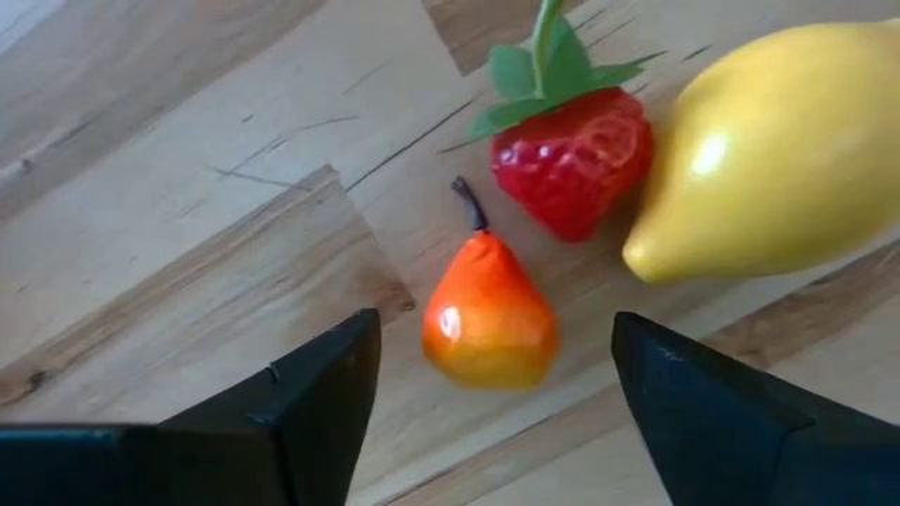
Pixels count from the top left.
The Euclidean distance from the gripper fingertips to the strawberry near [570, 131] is 5.1 cm.
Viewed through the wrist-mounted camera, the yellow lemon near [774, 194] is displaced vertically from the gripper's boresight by 3.9 cm up.
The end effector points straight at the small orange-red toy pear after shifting 0.3 cm left and 0.8 cm up.
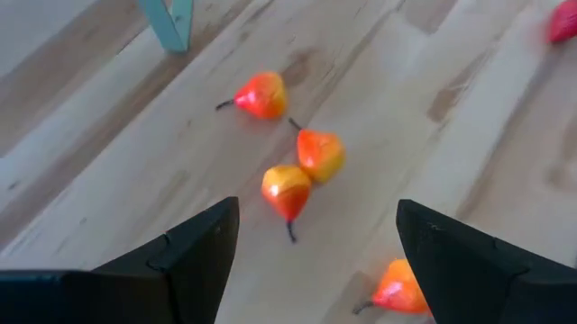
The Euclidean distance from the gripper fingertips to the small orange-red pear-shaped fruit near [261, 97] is 10.2 cm.
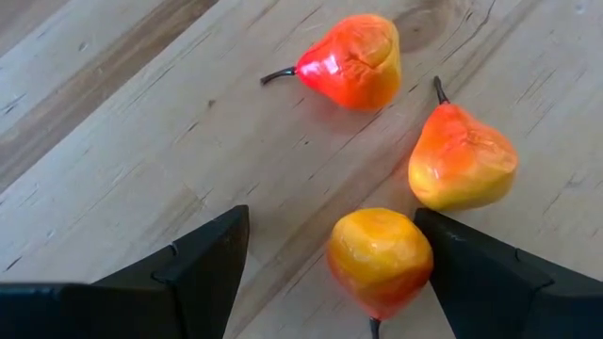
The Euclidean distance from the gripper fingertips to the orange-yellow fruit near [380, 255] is 2.8 cm.
